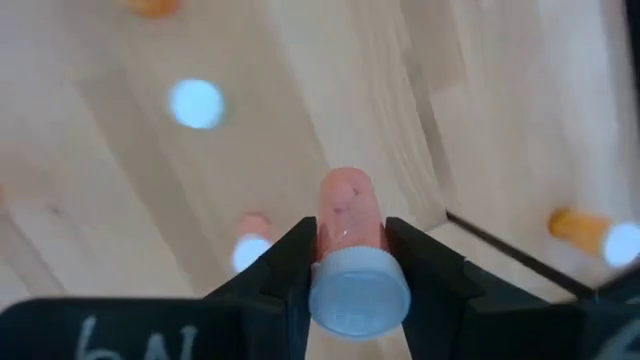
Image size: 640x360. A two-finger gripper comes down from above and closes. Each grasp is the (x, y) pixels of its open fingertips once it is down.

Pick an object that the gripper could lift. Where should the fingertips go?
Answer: [[164, 104], [240, 105]]

